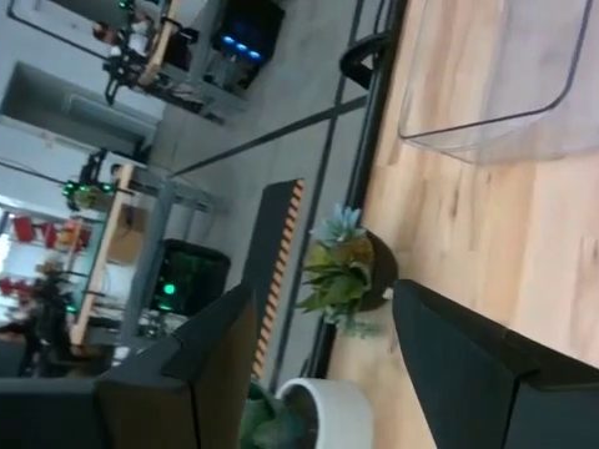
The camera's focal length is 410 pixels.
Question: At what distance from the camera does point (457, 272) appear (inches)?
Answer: ~16.4 in.

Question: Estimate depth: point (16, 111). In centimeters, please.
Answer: ~377.9 cm.

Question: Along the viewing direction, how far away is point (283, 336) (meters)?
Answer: ~2.121 m.

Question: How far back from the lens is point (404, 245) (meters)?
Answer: ~0.485 m.

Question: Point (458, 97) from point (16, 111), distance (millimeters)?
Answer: ~4503 mm.

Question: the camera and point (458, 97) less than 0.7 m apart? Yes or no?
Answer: Yes.

